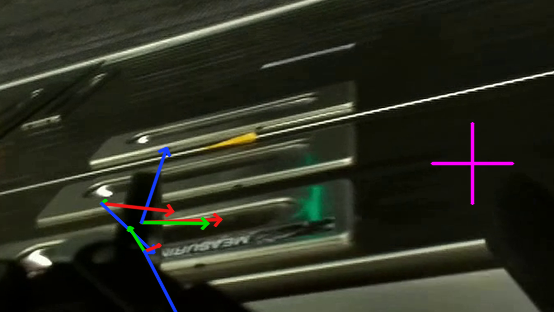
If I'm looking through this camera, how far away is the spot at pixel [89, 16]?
around 117.0cm
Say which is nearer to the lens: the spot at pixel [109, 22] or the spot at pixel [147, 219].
the spot at pixel [147, 219]
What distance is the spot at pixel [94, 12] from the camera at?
around 116.7cm
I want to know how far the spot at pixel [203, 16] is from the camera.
around 114.5cm
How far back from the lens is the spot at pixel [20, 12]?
around 118.3cm
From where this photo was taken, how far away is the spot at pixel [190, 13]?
around 114.6cm
